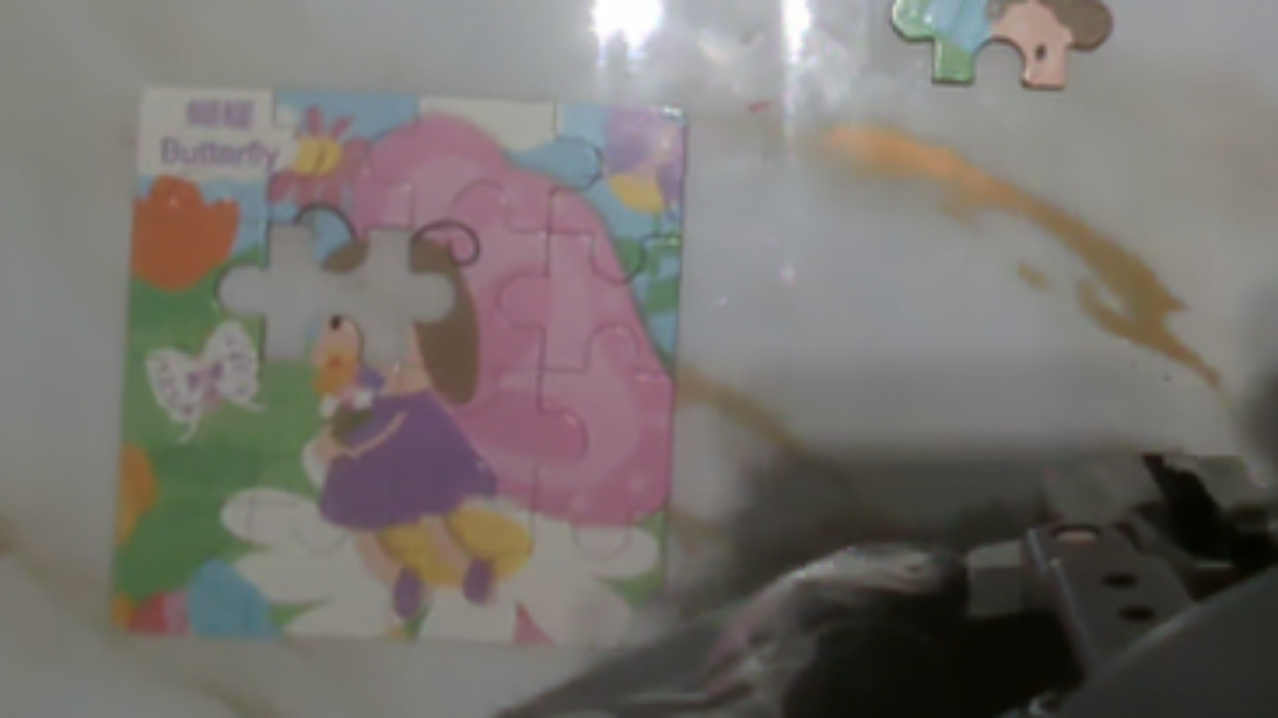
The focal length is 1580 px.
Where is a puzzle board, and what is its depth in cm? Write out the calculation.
Pixel: (407, 253)
Edge pixels: (127, 356), (669, 384)
Size in pixels = sqrt((669 - 127)^2 + (384 - 356)^2) = 543 px
Physical size ≈ 12.0 cm
Distance = focal length * physical size / size in pixels = 1580 * 12.0 / 543 = 34.9 cm
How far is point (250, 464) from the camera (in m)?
0.35
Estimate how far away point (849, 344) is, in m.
0.36
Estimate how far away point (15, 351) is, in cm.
35.3
